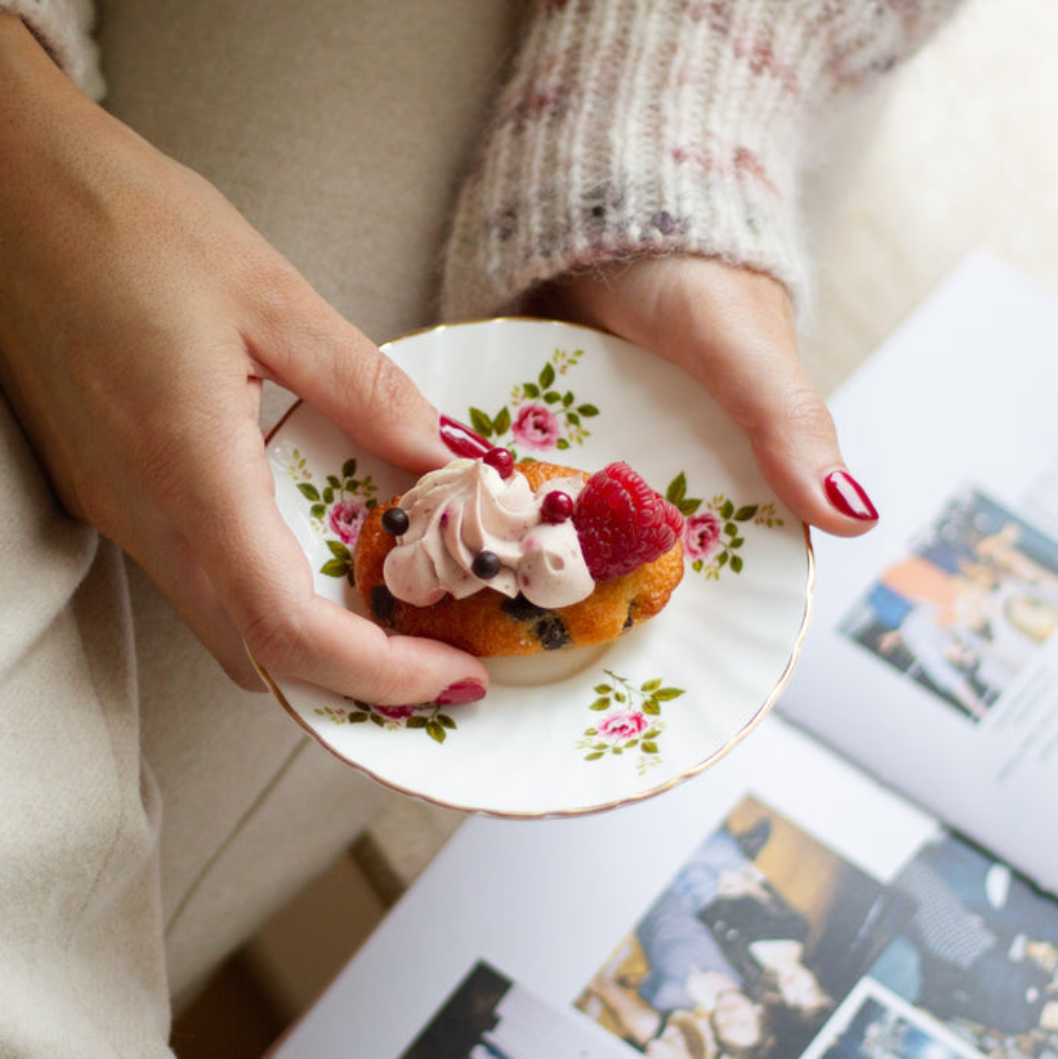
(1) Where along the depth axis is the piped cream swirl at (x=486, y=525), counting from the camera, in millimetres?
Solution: 371 mm
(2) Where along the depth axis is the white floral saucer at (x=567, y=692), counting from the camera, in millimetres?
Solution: 394 mm
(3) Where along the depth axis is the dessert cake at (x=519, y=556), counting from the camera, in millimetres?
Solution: 372 mm
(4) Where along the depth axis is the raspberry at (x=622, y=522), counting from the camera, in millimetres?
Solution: 365 mm
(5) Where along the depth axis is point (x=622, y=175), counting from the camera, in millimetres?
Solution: 413 mm
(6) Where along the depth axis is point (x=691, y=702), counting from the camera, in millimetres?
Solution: 381 mm
